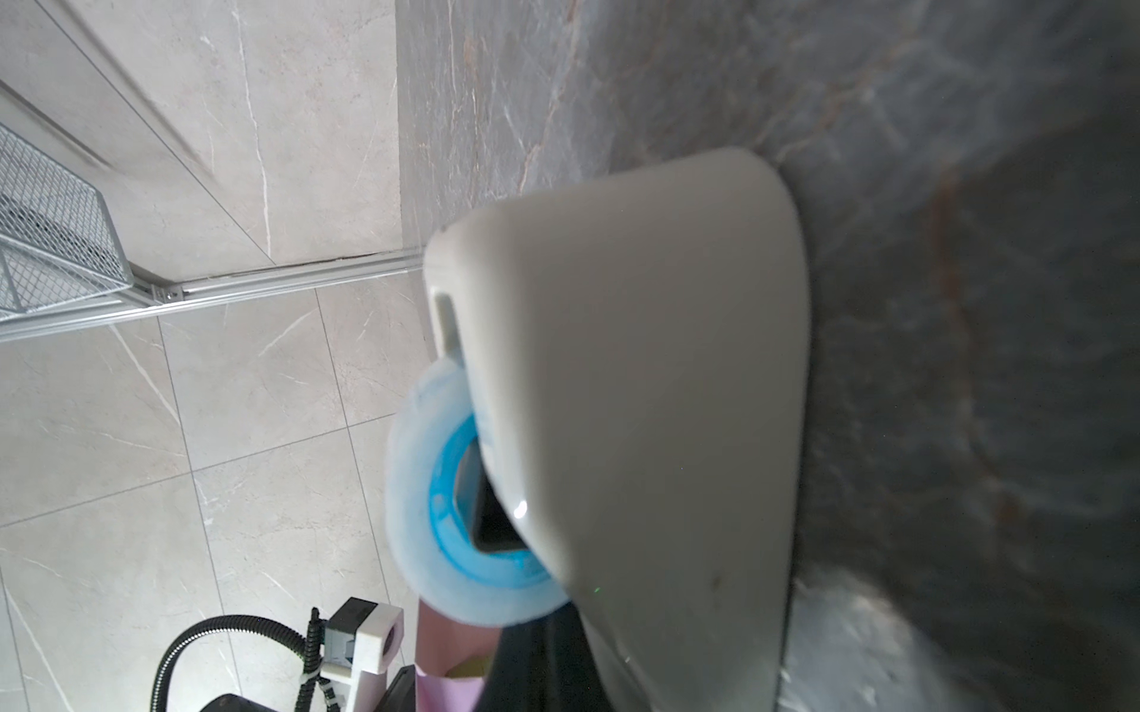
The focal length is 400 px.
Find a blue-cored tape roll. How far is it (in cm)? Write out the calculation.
Location: (484, 589)
Edge pixels: (402, 405), (502, 625)
Size in the image = sqrt((502 - 402)^2 + (625 - 405)^2) = 242 px
Physical size: about 4.0 cm
Depth = focal length * physical size / size in the image = 400 * 4.0 / 242 = 6.6 cm
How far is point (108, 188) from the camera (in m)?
0.435
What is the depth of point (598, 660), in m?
0.069
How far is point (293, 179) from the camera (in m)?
0.507
